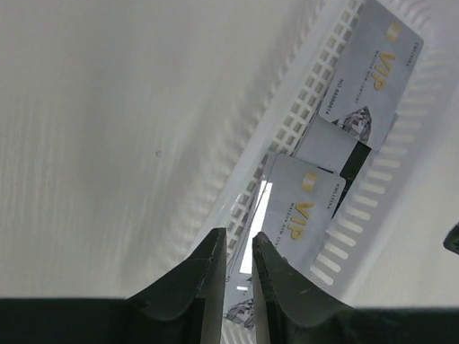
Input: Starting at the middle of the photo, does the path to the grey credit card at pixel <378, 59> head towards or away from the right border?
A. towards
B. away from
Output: A
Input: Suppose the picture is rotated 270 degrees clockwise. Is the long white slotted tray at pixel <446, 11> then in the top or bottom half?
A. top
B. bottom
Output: A
